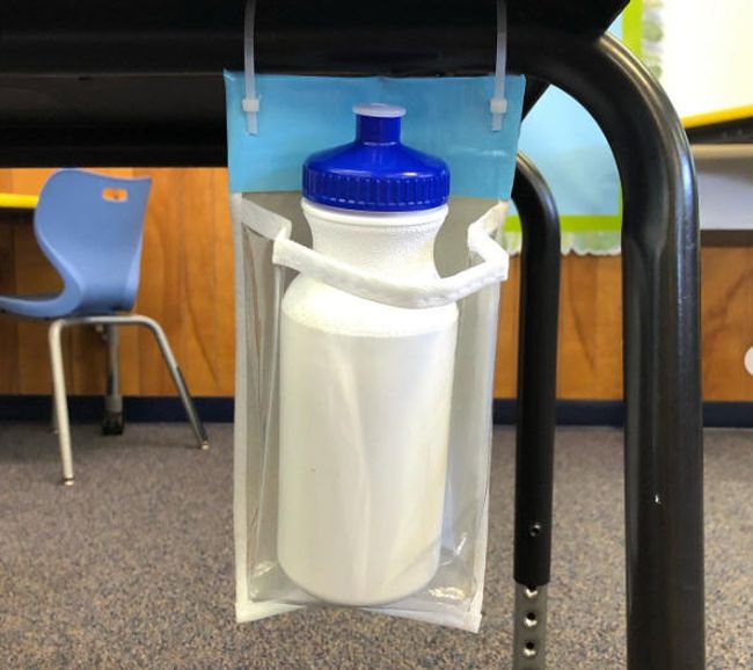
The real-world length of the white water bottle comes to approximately 7.7 inches.
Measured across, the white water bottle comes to 2.6 inches.
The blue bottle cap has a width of 2.1 inches.
